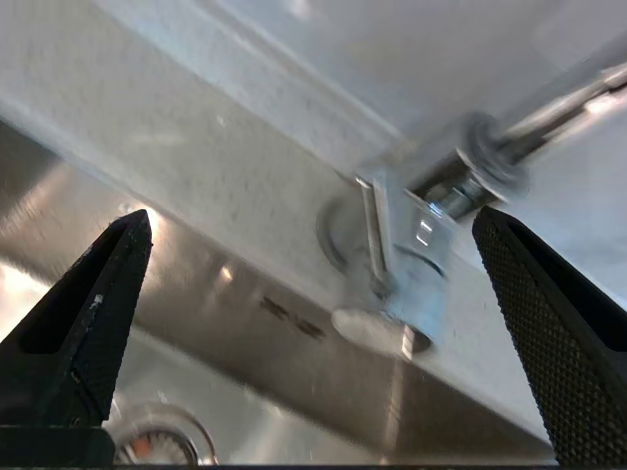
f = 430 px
<question>Work out how far point 341,110 is from the camera's viewpoint.</question>
<answer>~302 mm</answer>
<question>Who's farther from the camera here, point 563,418 or point 268,286?</question>
<answer>point 268,286</answer>
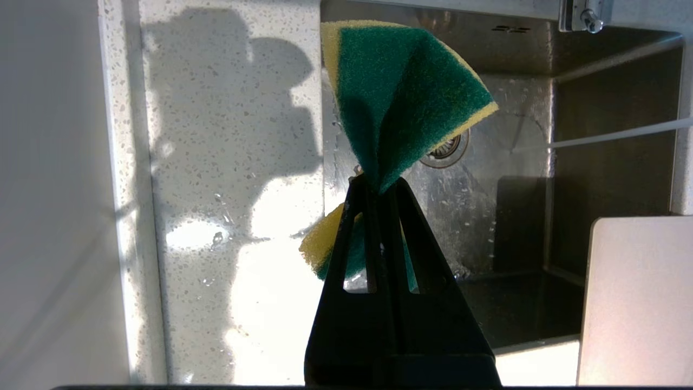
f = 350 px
<question>Work out how far point 612,52 is from the camera's viewpoint.</question>
<answer>~503 mm</answer>
<question>Who's farther from the camera here, point 581,312 or point 267,125?</question>
<answer>point 581,312</answer>
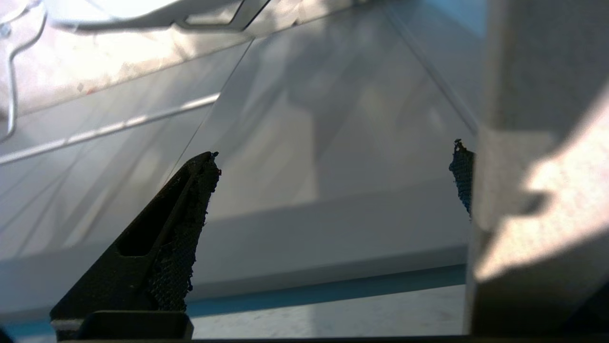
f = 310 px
<question>Work out how far point 417,20 is from the camera's viewpoint.</question>
<answer>~490 mm</answer>
<question>Who's farther from the camera here, point 452,194 or point 348,154?</question>
<answer>point 348,154</answer>
